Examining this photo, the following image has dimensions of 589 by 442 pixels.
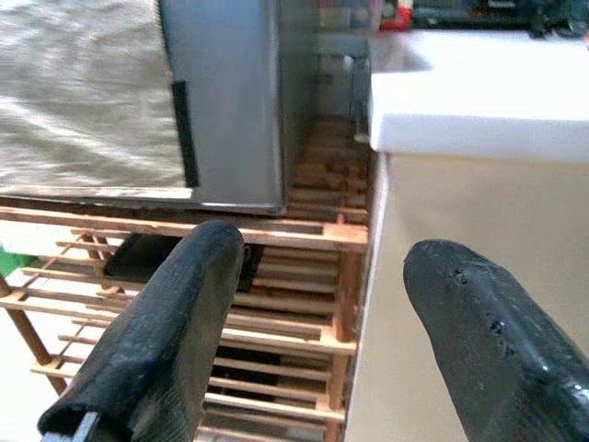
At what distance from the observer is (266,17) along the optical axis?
332mm

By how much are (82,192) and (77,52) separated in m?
0.16

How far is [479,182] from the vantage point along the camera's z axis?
0.31 m

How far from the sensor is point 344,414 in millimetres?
637

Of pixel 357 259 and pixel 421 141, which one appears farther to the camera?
pixel 357 259

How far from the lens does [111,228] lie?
46.1 cm

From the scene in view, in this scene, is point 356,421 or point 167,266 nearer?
point 167,266

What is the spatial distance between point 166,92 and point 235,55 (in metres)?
0.08

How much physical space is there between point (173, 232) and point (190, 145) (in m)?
0.11

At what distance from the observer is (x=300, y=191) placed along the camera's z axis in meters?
0.51

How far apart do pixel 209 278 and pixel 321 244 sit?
0.35 m

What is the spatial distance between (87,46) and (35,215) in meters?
0.24

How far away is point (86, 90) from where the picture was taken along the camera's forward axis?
379 mm

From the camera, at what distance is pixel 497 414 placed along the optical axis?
0.06 meters

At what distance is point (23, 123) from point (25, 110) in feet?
0.06

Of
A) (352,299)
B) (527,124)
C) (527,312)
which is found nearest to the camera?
(527,312)

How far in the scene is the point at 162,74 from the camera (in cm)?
36.0

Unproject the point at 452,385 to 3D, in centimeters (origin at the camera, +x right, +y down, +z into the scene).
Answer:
(3.5, 3.7, 8.1)

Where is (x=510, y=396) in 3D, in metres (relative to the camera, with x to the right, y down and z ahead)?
(0.036, 0.030, 0.061)

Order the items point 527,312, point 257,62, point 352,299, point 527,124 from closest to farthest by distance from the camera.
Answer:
1. point 527,312
2. point 527,124
3. point 257,62
4. point 352,299

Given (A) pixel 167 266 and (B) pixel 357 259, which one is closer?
(A) pixel 167 266

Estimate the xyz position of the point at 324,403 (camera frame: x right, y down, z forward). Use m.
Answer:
(0.056, 0.346, 0.685)

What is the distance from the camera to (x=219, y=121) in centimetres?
38.2
